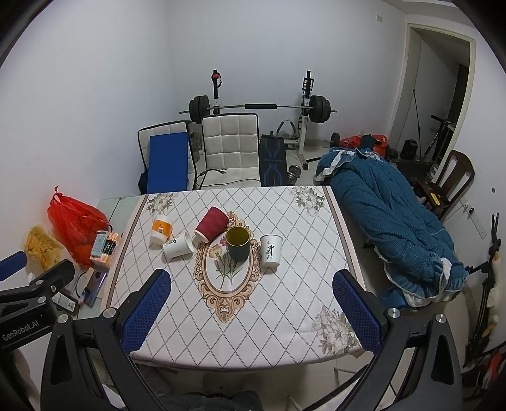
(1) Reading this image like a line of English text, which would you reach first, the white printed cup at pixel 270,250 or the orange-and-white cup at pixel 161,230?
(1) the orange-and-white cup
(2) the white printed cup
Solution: 1
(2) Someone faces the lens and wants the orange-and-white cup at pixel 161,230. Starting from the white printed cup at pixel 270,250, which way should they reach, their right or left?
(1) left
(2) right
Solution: 2
